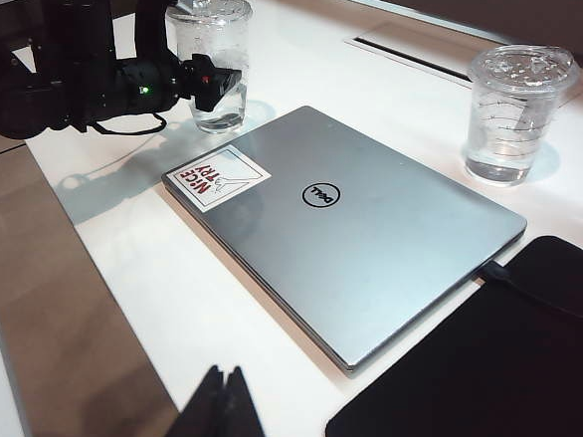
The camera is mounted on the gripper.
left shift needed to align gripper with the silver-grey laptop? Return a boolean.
false
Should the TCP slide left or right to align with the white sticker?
I'm going with left.
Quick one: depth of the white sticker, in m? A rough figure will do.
0.53 m.
